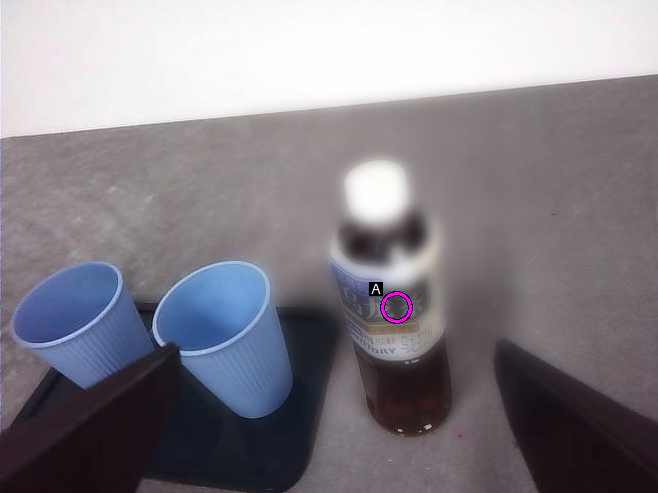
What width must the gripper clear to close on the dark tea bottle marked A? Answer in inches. 2.2
